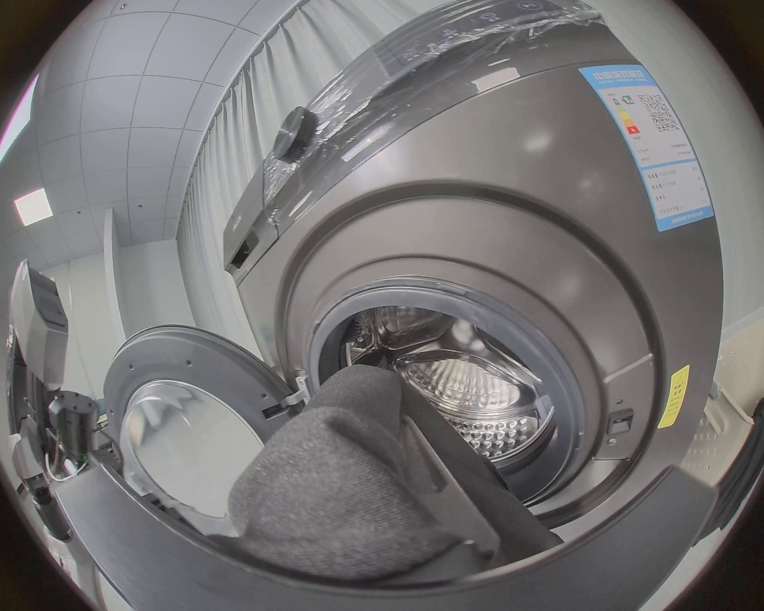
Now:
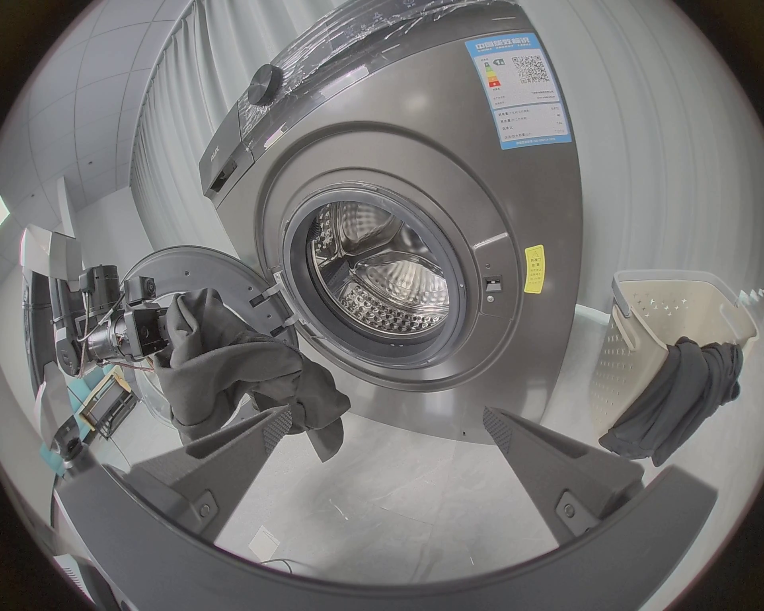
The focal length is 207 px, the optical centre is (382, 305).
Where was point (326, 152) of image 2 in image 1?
[378, 229]
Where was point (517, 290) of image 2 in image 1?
[645, 424]
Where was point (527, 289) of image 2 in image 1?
[661, 424]
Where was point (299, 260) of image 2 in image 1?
[330, 367]
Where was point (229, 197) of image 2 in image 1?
[249, 277]
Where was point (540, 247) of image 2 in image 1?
[686, 369]
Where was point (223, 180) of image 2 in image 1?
[244, 255]
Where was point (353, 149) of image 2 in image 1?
[423, 226]
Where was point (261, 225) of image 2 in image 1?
[285, 318]
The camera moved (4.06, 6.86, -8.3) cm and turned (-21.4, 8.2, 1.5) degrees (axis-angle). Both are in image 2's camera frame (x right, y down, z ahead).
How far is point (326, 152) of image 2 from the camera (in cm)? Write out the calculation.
Match in image 1: (378, 229)
Lens distortion: too large to triangulate
Depth by eye ≈ 21.1 cm
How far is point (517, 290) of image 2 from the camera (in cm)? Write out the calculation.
Match in image 1: (645, 424)
Lens distortion: too large to triangulate
Depth by eye ≈ 20.5 cm
